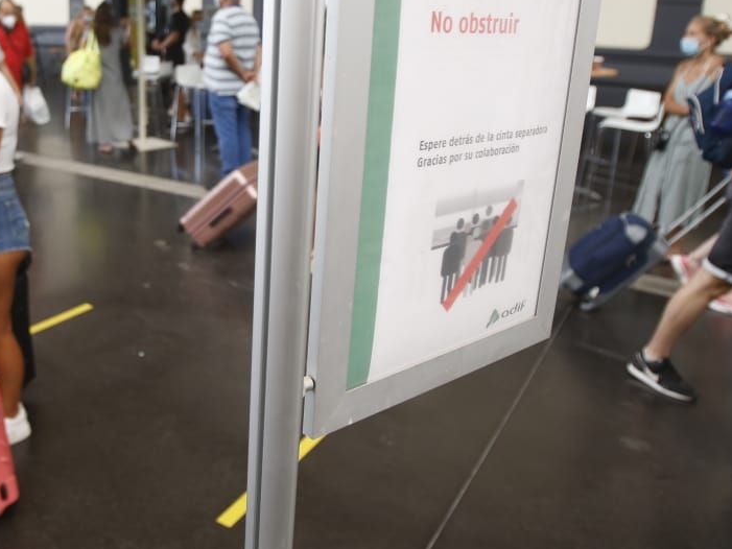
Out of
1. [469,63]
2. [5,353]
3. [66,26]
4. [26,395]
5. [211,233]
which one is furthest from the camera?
[66,26]

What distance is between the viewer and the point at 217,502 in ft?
7.71

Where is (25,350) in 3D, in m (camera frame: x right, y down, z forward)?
(-1.43, 0.32, 2.64)

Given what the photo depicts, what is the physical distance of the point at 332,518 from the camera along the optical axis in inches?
93.6

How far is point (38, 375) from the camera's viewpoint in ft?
9.69

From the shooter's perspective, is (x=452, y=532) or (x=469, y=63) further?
(x=452, y=532)

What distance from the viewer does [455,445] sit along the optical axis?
113 inches

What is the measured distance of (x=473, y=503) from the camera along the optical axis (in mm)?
2540

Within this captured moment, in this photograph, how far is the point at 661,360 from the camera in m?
3.40

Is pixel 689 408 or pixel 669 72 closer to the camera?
pixel 689 408

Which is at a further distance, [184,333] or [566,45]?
[184,333]

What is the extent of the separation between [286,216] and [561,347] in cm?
322

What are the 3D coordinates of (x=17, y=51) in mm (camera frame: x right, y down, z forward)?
(-3794, -2422, 6538)

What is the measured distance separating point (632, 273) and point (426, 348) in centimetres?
323

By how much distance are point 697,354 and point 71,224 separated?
13.6 feet

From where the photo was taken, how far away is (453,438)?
291 cm

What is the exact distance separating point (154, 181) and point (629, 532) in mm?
5104

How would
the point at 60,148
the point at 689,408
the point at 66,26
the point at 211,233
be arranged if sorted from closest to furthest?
the point at 689,408 < the point at 211,233 < the point at 60,148 < the point at 66,26

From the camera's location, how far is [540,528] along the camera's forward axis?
97.2 inches

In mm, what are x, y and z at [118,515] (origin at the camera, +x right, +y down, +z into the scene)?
(-839, 803, 2222)

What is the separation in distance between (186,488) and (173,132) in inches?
267

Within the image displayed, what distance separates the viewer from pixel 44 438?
8.31 ft

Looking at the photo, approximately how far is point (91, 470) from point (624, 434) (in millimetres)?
2133
